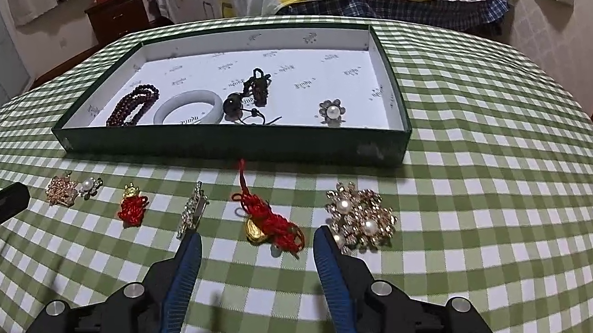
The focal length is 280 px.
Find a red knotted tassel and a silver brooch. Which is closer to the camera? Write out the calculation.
Red knotted tassel: at (285, 234), depth ~ 15.8 cm
Silver brooch: at (191, 214), depth ~ 17.9 cm
Depths: 15.8 < 17.9
Closer to the camera: red knotted tassel
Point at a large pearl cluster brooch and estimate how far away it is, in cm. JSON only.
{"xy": [362, 222], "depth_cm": 15.1}
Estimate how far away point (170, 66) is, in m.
0.362
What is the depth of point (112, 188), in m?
0.215
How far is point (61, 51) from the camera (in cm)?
194.0
